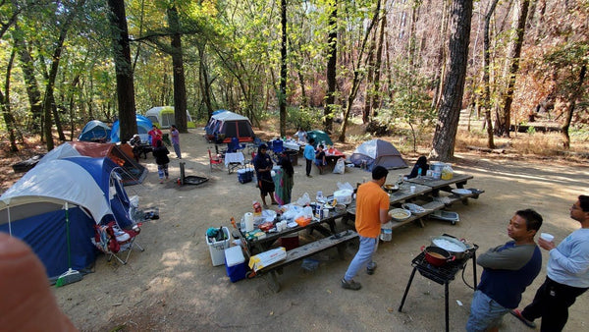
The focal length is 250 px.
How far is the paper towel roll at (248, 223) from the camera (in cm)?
419.1
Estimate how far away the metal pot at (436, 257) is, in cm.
294.1
